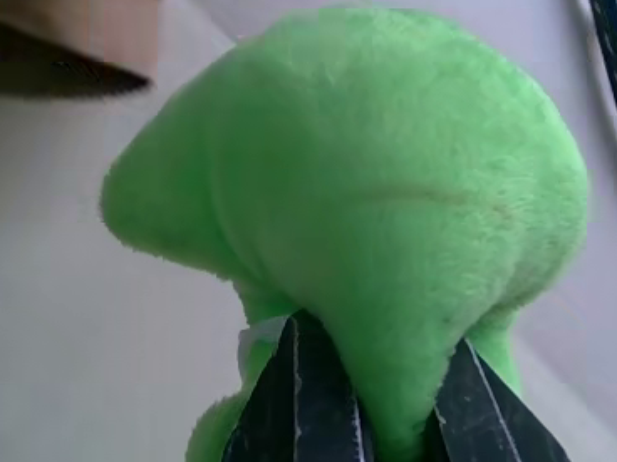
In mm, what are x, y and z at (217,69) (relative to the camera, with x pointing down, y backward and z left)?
(-23, -97, 13)

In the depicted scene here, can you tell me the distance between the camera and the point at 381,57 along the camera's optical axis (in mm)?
86

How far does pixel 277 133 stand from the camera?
3.33 inches

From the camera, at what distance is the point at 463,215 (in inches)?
2.90

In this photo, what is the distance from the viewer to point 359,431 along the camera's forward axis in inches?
2.57

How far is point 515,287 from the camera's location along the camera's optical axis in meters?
0.082

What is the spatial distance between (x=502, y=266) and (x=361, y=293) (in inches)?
0.67

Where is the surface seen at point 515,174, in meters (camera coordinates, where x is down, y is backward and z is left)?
(-0.007, -0.079, -0.025)

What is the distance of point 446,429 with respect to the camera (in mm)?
66

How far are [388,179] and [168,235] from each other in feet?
0.137

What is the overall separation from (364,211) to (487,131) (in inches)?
0.76

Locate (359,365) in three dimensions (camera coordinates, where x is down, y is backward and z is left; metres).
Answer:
(0.015, -0.072, -0.006)

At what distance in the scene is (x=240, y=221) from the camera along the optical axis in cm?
9.0

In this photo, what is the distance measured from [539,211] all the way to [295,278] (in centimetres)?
3.1

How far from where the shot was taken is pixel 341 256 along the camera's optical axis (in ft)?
0.245

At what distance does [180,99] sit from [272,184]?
0.094 feet

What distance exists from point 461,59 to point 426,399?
1.76 inches

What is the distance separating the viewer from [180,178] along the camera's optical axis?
9.8cm
